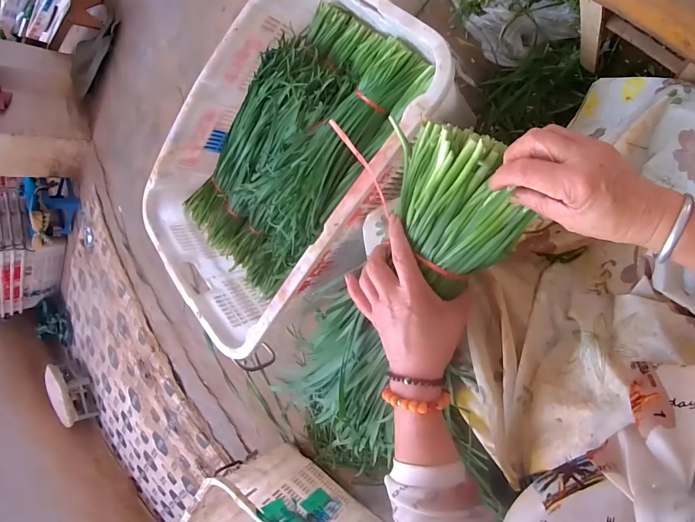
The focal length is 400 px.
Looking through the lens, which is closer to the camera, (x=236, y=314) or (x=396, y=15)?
(x=396, y=15)

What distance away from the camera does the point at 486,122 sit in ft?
2.56

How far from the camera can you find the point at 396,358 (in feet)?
1.12

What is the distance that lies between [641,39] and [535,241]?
1.214 ft

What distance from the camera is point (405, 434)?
13.08 inches

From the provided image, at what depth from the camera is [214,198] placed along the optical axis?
952 millimetres

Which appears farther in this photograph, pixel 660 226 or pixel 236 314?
pixel 236 314

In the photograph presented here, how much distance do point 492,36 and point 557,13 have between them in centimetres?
15.4

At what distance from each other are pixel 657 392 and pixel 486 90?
0.75m

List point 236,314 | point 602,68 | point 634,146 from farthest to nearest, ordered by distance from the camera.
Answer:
point 236,314 > point 602,68 > point 634,146

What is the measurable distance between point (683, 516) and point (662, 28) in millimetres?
458

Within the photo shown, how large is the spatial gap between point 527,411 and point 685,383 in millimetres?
173

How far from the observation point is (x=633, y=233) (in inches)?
8.45

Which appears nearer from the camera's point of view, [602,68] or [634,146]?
[634,146]

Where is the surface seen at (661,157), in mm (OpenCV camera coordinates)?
(345, -117, 337)

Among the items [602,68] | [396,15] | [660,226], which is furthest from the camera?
[602,68]

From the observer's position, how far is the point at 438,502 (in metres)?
0.31

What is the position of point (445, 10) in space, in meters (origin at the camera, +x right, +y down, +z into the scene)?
(0.197, -0.594, 0.796)

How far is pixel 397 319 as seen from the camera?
0.34 meters

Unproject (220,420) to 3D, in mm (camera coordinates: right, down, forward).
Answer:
(-529, 608, 1436)

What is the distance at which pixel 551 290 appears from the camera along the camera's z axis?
0.42 metres

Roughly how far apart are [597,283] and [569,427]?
201 millimetres

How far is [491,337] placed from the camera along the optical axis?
1.339 ft
